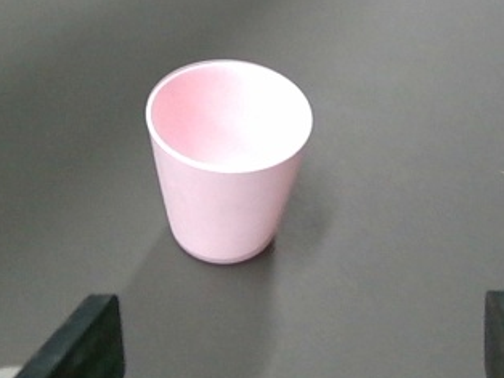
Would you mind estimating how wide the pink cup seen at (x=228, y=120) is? 0.068m
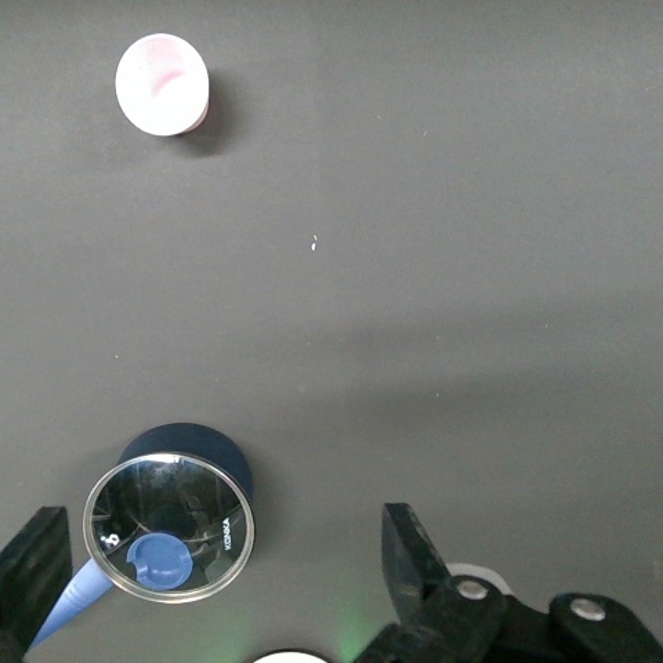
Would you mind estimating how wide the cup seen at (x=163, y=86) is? 0.075m
